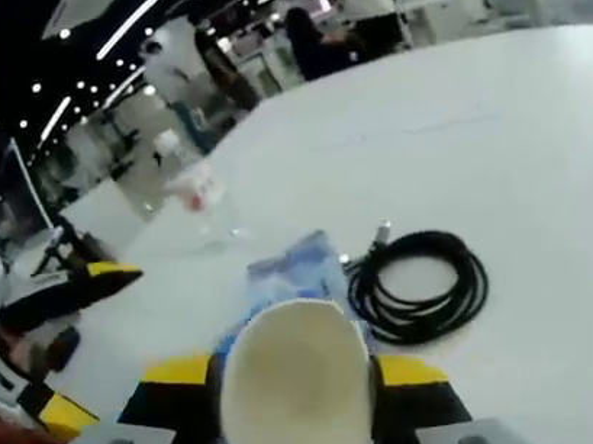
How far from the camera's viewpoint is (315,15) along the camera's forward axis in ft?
8.755

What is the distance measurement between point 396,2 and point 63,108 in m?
5.029

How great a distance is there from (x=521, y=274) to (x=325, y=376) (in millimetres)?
188

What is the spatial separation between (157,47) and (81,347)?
3.693 metres

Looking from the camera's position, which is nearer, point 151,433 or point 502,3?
point 151,433

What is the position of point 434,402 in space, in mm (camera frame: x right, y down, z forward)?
(41, 53, 73)

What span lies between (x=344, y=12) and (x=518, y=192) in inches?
101.42

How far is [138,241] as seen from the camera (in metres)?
0.630

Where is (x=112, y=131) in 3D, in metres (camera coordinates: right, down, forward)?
(-3.043, -1.508, 4.278)

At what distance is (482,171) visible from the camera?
29.9cm

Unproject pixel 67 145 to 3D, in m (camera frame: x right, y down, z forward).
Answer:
(-3.701, -1.239, 3.852)

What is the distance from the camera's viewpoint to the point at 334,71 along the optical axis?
7.275ft

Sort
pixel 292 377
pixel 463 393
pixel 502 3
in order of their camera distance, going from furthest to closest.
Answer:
pixel 502 3 > pixel 463 393 > pixel 292 377

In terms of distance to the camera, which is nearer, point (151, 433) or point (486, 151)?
point (151, 433)

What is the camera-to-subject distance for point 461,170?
0.318 meters

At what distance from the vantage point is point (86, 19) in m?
2.265

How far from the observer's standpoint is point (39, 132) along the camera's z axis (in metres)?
3.601

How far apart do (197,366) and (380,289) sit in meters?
0.181

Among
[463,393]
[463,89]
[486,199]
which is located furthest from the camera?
[463,89]

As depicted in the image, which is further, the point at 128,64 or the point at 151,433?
the point at 128,64

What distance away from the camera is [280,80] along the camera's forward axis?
135.82 inches

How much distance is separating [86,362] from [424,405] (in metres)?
0.502

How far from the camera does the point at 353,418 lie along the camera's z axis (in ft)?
0.292
